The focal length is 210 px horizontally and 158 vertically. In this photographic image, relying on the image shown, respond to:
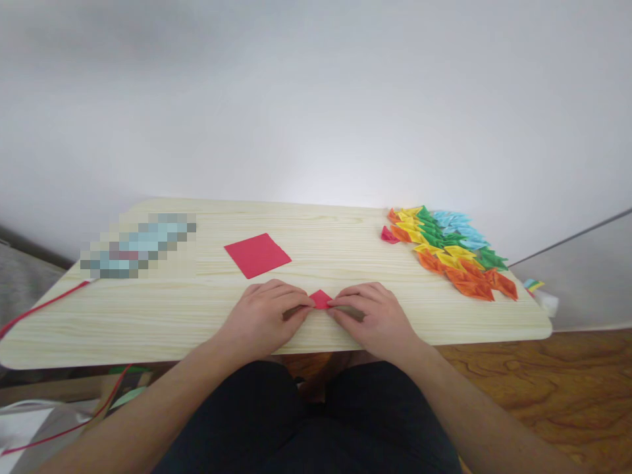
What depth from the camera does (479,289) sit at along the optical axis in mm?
364

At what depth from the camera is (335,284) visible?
0.357 metres

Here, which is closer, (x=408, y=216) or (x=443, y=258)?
(x=443, y=258)

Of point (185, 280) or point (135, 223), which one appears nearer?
point (185, 280)

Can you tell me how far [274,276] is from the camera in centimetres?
36.5

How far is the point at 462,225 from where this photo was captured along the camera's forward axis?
497mm

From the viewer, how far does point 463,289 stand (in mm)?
369

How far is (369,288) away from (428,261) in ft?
0.589

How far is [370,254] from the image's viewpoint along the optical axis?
41.9cm

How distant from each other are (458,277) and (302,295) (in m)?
0.313

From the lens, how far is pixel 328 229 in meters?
0.461

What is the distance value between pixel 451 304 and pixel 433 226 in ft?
0.783

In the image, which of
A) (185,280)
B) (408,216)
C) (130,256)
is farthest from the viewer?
(408,216)

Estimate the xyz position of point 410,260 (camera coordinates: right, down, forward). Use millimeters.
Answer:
(196, 64, 418)

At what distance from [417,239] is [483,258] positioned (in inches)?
5.85

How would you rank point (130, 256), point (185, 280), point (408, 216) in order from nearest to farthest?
point (185, 280) < point (130, 256) < point (408, 216)

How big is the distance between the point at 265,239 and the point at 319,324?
226mm

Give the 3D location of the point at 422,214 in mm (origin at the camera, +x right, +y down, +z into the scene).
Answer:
(277, -78, 519)

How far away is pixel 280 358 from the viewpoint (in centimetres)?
44.9

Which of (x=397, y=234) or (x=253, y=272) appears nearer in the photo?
(x=253, y=272)

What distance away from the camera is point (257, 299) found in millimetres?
271

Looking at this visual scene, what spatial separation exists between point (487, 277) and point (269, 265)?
42.2 cm

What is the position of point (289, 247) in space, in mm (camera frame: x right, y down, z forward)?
(-51, 27, 413)
